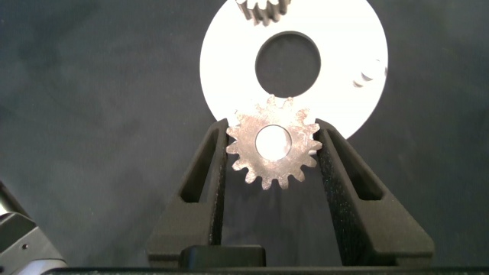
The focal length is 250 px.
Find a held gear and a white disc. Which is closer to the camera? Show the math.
Held gear: pixel (273, 151), depth: about 10.8 cm
White disc: pixel (228, 69), depth: about 19.3 cm
Comparison: 10.8 < 19.3
Closer to the camera: held gear
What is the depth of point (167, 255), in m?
0.063
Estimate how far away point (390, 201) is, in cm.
7.5
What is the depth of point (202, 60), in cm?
19.6
